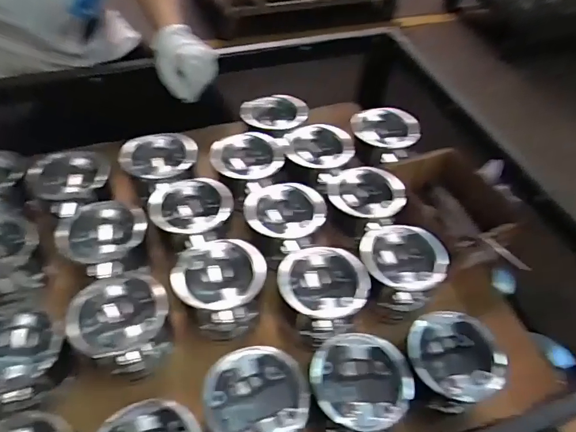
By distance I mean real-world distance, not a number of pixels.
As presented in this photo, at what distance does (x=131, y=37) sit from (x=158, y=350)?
71.4 centimetres

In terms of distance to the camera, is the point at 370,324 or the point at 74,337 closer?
the point at 74,337

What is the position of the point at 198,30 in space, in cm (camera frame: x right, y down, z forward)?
(-45.8, -94.8, 230.2)

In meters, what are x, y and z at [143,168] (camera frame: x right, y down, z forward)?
(-0.242, -0.079, 0.752)

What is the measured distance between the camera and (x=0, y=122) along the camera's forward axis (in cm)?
82.1

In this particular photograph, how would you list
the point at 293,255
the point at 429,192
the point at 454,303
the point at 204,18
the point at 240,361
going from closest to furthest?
the point at 240,361, the point at 293,255, the point at 454,303, the point at 429,192, the point at 204,18

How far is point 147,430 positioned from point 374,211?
1.390 ft

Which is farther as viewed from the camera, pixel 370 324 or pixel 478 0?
pixel 478 0

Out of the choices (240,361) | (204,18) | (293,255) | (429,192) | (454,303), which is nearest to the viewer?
(240,361)

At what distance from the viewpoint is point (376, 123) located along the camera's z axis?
2.880 ft

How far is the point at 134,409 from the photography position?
0.476 metres

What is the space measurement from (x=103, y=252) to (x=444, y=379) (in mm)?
481

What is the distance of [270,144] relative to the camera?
78.8cm

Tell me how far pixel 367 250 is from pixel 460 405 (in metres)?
0.228

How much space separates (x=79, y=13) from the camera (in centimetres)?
77.4

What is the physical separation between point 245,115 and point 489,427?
64.3 centimetres

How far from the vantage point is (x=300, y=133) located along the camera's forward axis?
0.811 meters

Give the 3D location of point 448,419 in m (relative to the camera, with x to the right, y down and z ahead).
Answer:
(0.206, 0.260, 0.575)

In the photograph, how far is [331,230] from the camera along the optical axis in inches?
28.35

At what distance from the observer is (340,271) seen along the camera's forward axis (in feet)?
2.114

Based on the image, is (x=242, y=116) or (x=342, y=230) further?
(x=242, y=116)

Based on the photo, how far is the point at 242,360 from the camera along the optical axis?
0.515m

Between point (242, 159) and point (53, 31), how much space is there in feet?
1.234
